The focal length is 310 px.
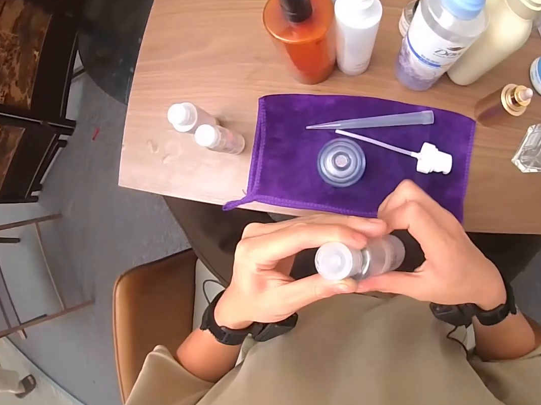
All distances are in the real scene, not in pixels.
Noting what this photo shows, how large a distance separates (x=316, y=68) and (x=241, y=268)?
24.1 cm

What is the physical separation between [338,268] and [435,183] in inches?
8.41

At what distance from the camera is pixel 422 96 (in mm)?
358

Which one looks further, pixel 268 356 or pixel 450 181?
pixel 450 181

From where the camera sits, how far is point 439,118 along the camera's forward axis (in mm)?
345

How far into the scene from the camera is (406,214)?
224 mm

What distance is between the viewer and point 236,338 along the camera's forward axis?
314 millimetres

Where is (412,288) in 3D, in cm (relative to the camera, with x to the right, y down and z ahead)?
(12.4, 8.1, 25.2)

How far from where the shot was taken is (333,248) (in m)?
0.210

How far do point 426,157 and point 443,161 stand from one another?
0.070 feet

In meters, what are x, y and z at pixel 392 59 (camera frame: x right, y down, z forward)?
(0.158, -0.185, 0.353)

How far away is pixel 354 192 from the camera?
0.380 meters

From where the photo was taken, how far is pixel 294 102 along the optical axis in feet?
1.255

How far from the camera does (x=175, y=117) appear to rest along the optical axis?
12.73 inches

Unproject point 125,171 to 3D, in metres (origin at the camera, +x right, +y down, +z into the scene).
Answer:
(-0.232, -0.042, 0.458)

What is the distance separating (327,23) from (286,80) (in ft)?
0.429

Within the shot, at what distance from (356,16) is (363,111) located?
0.156m

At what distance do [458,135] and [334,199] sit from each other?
18.4 centimetres

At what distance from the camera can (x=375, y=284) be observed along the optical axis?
0.853 ft
